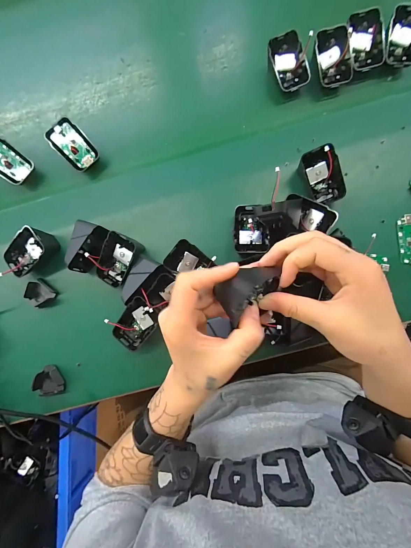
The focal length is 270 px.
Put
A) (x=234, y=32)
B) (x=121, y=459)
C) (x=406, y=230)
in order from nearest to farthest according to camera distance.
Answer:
(x=121, y=459) < (x=406, y=230) < (x=234, y=32)

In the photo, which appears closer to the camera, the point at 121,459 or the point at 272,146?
the point at 121,459

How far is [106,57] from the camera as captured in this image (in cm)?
43.3

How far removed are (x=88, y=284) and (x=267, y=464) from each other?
12.13 inches

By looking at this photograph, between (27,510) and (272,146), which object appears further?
(27,510)

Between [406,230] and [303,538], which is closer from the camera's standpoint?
[303,538]

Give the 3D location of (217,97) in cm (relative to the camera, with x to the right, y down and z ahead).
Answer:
(1.7, -26.3, 40.0)

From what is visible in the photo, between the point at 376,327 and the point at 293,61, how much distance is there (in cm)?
38.3

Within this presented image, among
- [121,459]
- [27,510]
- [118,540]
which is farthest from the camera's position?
[27,510]

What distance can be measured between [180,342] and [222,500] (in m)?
0.145

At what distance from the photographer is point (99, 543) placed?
237 mm

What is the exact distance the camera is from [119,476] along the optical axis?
0.299 metres

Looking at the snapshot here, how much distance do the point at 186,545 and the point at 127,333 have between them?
22.1 centimetres

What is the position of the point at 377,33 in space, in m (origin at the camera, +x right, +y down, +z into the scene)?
(0.234, -0.328, 0.366)

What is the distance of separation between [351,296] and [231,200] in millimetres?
245

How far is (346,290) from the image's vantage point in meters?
0.204

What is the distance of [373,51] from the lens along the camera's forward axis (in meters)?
0.370

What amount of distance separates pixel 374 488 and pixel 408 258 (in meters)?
0.270

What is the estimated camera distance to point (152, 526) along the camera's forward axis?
0.774ft

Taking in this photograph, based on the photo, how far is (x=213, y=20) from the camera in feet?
1.372

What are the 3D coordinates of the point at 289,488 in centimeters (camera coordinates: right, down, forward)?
(7.3, 18.5, 23.2)

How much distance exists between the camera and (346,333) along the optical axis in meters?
0.206

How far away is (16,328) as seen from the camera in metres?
0.383
